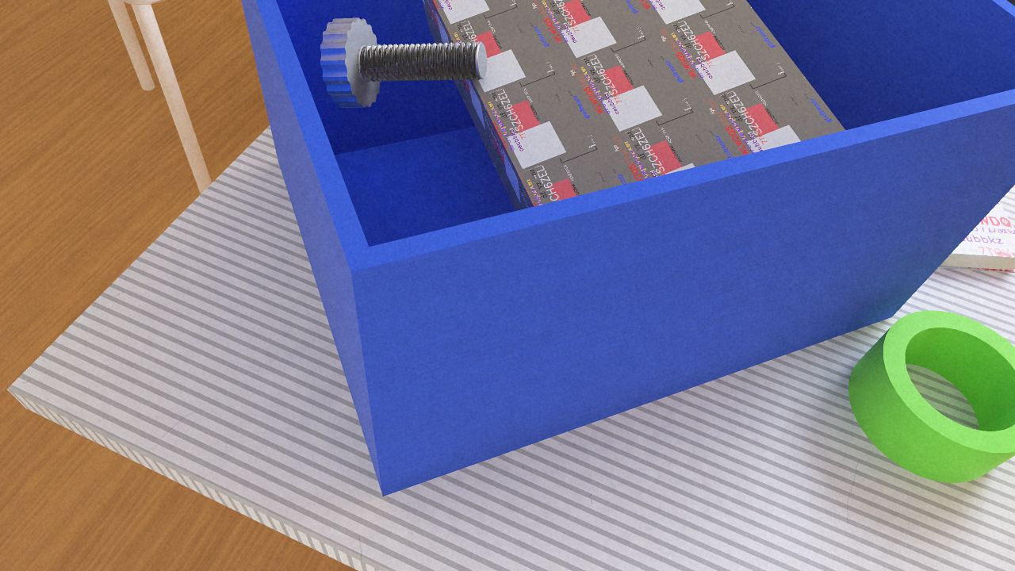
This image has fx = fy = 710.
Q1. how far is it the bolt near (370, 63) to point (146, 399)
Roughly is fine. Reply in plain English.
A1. Roughly 254mm in a straight line.

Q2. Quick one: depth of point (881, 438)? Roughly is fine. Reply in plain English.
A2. Depth: 468mm.

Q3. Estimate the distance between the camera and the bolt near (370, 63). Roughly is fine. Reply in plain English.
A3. 388mm, roughly.

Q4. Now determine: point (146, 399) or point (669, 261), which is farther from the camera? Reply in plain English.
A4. That would be point (146, 399).

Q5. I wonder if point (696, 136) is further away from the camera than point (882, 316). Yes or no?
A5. No

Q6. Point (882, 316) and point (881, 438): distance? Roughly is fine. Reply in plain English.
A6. Estimated: 107mm.

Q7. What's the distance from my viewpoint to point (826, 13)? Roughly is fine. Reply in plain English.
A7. Point (826, 13) sits about 515mm away.

